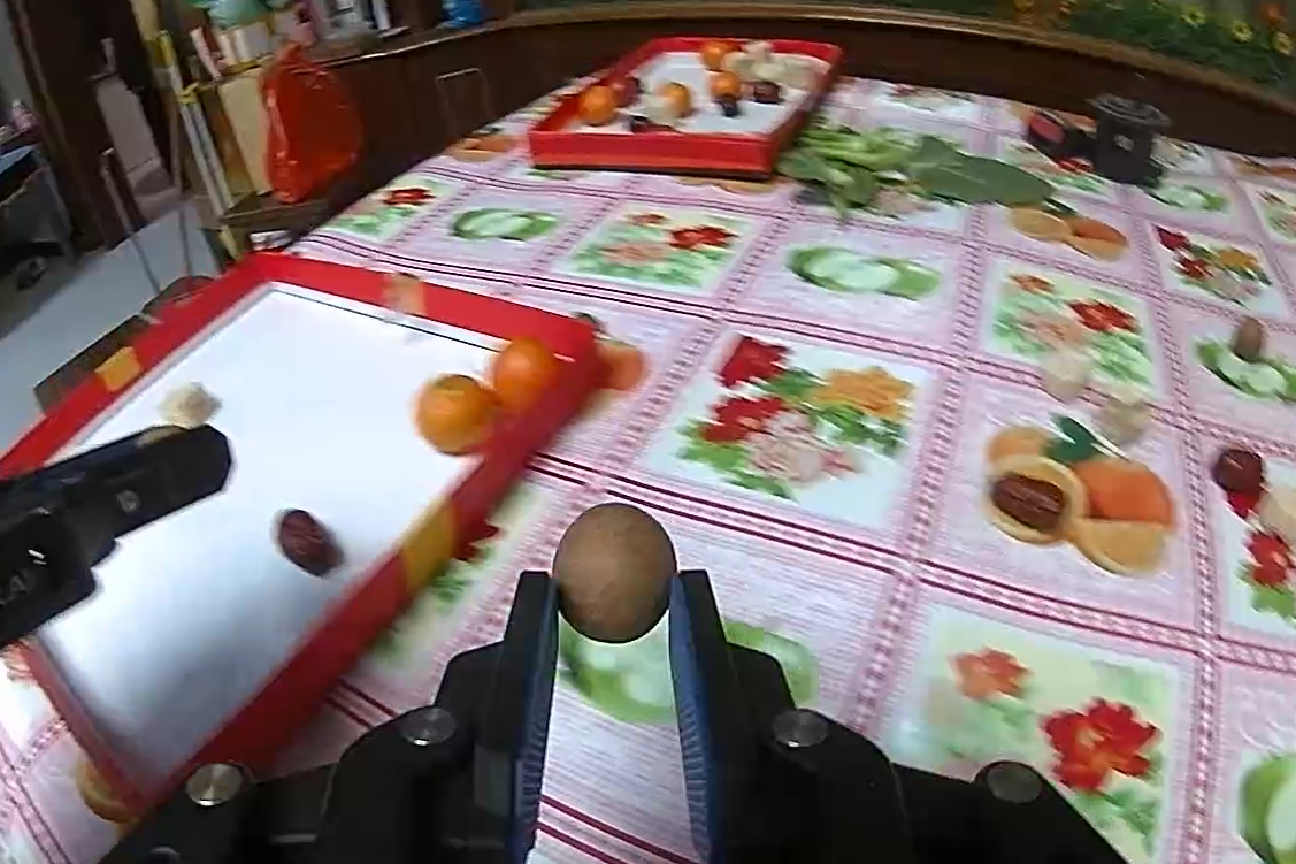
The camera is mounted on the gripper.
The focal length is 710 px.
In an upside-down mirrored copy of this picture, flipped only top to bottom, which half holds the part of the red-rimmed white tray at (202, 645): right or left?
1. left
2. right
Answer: 1.
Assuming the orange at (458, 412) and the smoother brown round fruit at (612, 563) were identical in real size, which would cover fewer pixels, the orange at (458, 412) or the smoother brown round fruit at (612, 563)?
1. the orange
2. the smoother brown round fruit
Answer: 1.
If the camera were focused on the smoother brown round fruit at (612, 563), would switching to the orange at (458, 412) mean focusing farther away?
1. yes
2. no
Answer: 1.
